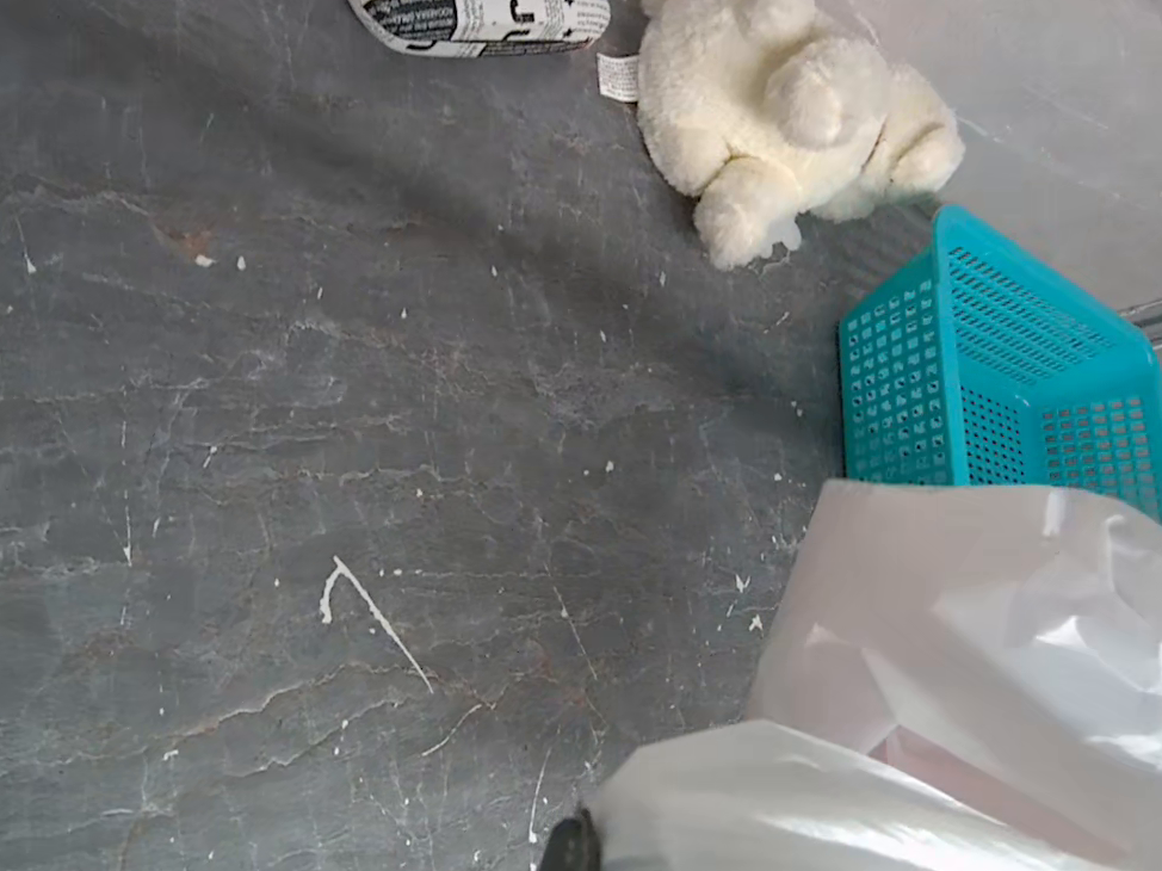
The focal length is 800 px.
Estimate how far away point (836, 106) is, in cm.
41.4
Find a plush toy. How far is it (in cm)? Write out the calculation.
Position in the image: (787, 127)
Edges: (646, 140), (878, 48)
Size in pixels = sqrt((878 - 646)**2 + (140 - 48)**2) = 250 px
Actual size ~ 13.6 cm
Depth = focal length * actual size / size in pixels = 800 * 13.6 / 250 = 43.5 cm
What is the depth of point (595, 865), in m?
0.09
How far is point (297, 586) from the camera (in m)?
0.32
